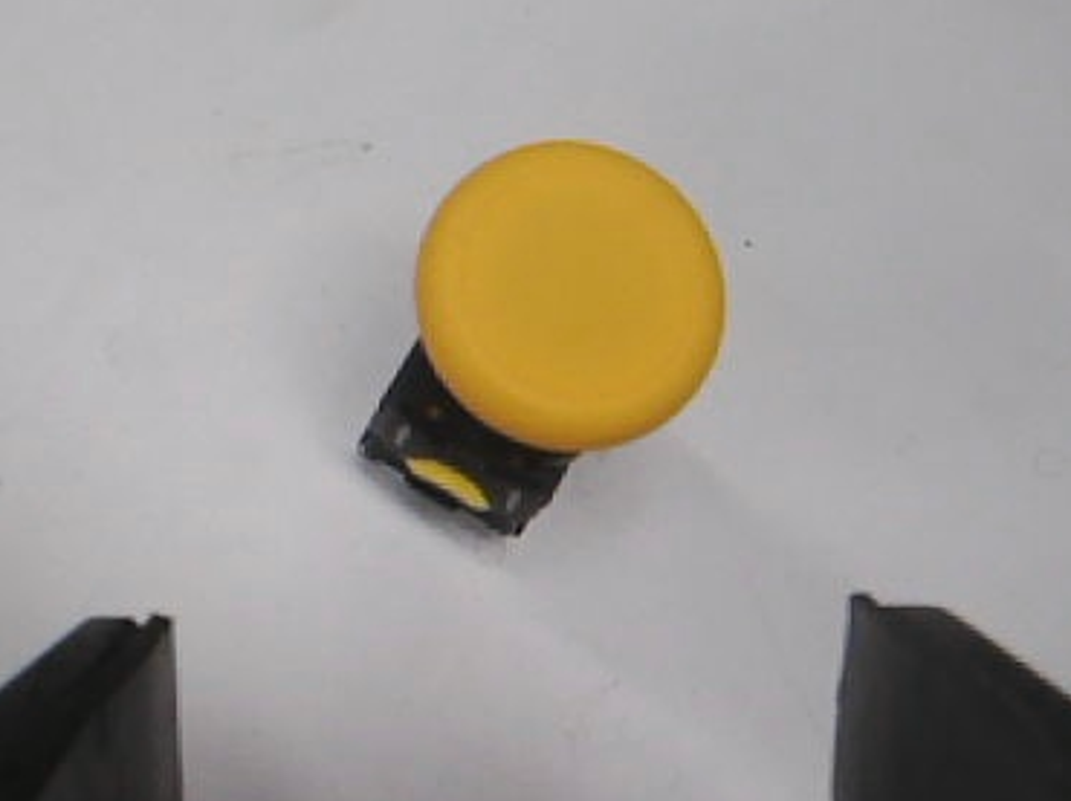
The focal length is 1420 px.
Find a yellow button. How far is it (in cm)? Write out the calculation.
Position in the image: (568, 267)
Endpoints: (570, 143), (570, 449)
Size in pixels = 449 − 143 = 306 px
Real size ≈ 3.8 cm
Distance = focal length × real size ÷ size in pixels = 1420 × 3.8 ÷ 306 = 17.6 cm
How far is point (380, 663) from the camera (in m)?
0.227
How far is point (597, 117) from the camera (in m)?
0.259
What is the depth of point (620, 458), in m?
0.244
